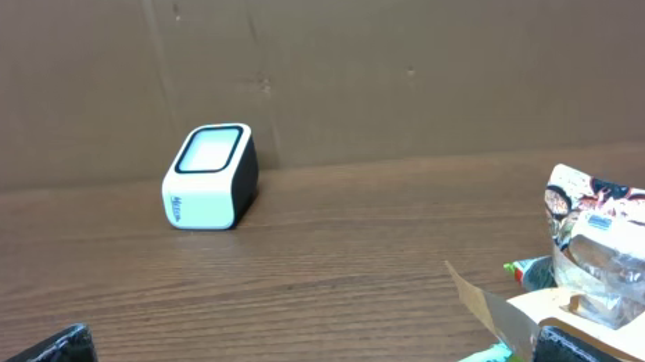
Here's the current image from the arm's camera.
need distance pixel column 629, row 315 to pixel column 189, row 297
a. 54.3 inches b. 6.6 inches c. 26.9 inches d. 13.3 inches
d
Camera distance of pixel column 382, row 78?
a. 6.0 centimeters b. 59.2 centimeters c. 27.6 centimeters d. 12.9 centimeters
b
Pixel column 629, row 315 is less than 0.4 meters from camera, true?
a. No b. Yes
b
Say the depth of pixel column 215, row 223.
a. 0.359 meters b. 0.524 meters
b
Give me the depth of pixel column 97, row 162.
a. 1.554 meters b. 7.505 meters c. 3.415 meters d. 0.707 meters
d
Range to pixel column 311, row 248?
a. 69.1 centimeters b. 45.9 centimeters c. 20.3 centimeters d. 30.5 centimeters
b
